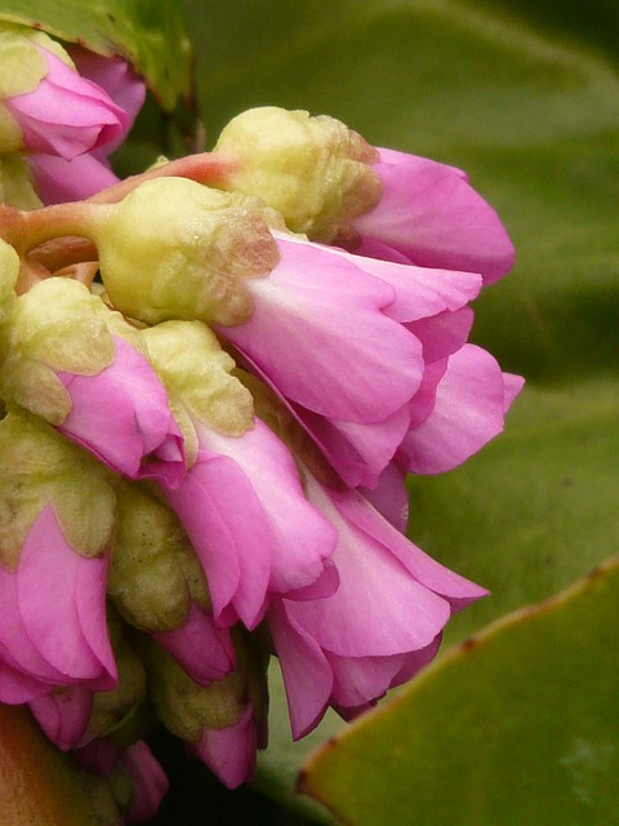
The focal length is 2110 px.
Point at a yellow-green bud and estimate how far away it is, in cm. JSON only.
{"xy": [183, 253], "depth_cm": 14.6}
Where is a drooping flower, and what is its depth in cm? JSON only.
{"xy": [237, 484], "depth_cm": 14.3}
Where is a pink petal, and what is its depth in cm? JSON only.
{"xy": [329, 336], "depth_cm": 14.5}
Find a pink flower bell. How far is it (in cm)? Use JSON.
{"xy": [361, 616], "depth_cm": 15.1}
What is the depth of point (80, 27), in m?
0.180
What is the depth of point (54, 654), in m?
0.143
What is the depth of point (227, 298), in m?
0.146
